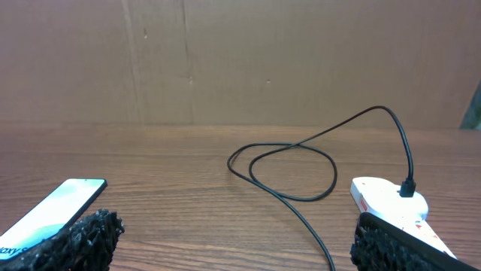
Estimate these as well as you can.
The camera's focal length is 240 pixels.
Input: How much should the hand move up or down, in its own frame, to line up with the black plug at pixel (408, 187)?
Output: 10.8 centimetres down.
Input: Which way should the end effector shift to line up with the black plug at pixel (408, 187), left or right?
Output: right
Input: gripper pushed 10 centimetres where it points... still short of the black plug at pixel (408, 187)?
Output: Yes.
